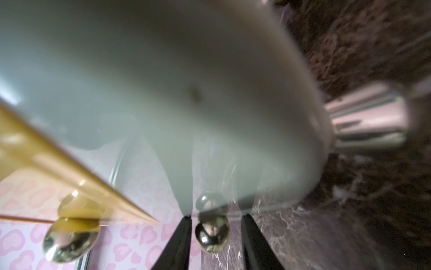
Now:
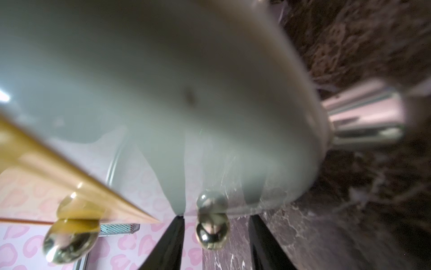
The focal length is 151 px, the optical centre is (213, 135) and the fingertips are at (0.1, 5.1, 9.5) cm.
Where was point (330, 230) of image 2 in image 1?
[315, 223]
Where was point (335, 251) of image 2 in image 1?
[318, 242]
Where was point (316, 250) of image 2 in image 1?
[303, 241]
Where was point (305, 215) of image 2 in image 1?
[295, 209]
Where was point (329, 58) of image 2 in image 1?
[322, 66]
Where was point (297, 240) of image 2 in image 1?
[287, 232]
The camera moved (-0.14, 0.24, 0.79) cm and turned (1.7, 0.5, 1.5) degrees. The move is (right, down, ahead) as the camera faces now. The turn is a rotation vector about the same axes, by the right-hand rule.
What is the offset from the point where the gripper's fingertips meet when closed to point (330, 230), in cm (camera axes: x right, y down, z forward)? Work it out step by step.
Match in image 1: (315, 223)
Lens distortion: small
With the camera's turn undone = (315, 223) rotated by (-1.7, -0.5, -1.5) degrees = (317, 226)
Parallax in x = 317 - 330 = -13 px
Pixels from centre = 317 - 213 = 104 px
Depth = (focal length · move right - pixels from centre · move ahead) / parallax = (151 · (-0.14) - 104 · 0.79) / (-13) = (-21.14 - 82.16) / (-13) = -103.3 / (-13) = 7.9 cm
Right of the camera ≈ 6.1 cm
Down from the camera ≈ 4.6 cm
Offset = (right, down, depth) - fingertips = (6.1, 4.6, 7.9) - (0.1, 5.1, 9.5) = (6.0, -0.5, -1.6) cm
If I closed now, would that point be between the fingertips? no
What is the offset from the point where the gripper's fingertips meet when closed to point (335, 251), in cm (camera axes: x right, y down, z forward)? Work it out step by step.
Match in image 1: (318, 242)
Lens distortion: small
With the camera's turn undone = (318, 242) rotated by (-1.7, -0.5, -1.5) degrees = (321, 245)
Parallax in x = 321 - 335 = -14 px
Pixels from centre = 321 - 213 = 108 px
Depth = (focal length · move right - pixels from centre · move ahead) / parallax = (151 · (-0.14) - 108 · 0.79) / (-14) = (-21.14 - 85.32) / (-14) = -106.46 / (-14) = 7.6 cm
Right of the camera ≈ 6.1 cm
Down from the camera ≈ 5.4 cm
Offset = (right, down, depth) - fingertips = (6.1, 5.4, 7.6) - (0.1, 5.1, 9.5) = (6.0, 0.3, -1.9) cm
If I closed now, would that point be between the fingertips? no
